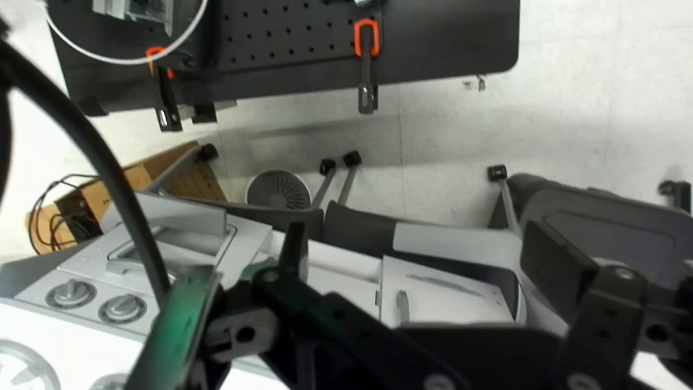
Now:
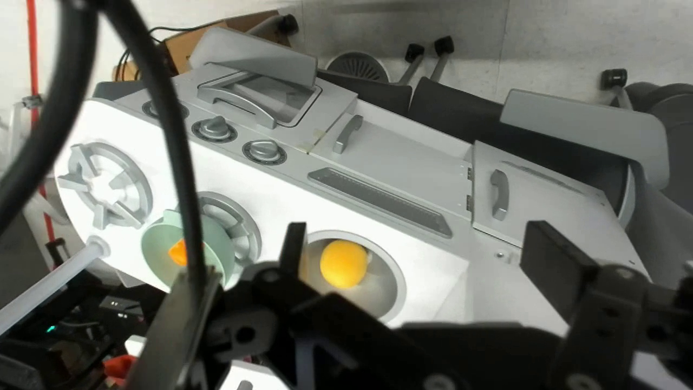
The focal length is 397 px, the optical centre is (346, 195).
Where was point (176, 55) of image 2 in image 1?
[92, 202]
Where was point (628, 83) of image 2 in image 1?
[508, 176]
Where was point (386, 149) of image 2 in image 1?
hidden
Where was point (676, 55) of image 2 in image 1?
[540, 150]
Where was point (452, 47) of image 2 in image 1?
[359, 159]
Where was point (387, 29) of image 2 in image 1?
[300, 148]
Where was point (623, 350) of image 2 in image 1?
on the gripper
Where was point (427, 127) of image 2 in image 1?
[339, 249]
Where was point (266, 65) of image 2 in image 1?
[177, 223]
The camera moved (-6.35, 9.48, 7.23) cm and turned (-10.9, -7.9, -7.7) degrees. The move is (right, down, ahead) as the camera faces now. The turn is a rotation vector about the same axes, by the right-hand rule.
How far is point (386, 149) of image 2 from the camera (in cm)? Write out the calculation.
Same point in image 1: hidden, so can't triangulate
Depth ~ 64.3 cm
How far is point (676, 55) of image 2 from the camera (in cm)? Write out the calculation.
Same point in image 1: (540, 150)
Lens distortion: small
Corrected for the turn = (540, 150) rotated by (10.9, 7.9, 7.7) degrees = (632, 98)
Disparity in x = 632 - 676 = -44 px
Pixels from centre = 632 - 346 = 286 px
Depth = (focal length * move right - pixels from centre * move ahead) / disparity = (397 * (-6.35) - 286 * 7.23) / (-44) = (-2520.95 - 2067.78) / (-44) = -4588.73 / (-44) = 104.3 cm
